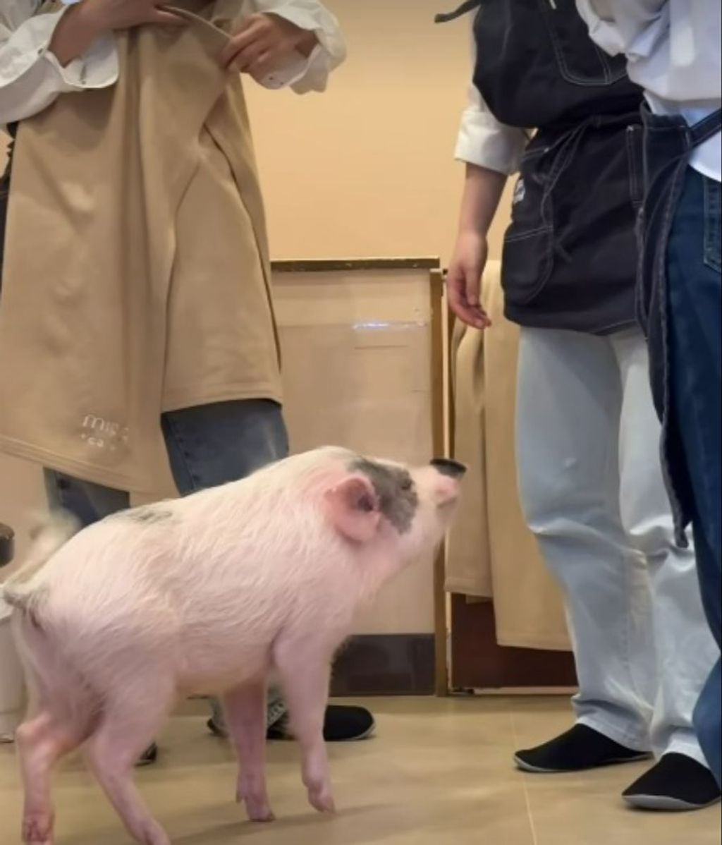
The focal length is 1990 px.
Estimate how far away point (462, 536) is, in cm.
332.2
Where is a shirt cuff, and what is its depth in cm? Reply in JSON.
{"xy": [319, 56], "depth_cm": 285.6}
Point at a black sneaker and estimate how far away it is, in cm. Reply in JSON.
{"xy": [332, 726], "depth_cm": 305.8}
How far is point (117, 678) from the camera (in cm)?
240.2
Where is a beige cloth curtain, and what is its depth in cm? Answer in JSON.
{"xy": [493, 489], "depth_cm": 329.7}
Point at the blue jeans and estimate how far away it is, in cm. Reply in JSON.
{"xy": [192, 465], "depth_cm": 279.7}
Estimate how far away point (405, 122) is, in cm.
421.5
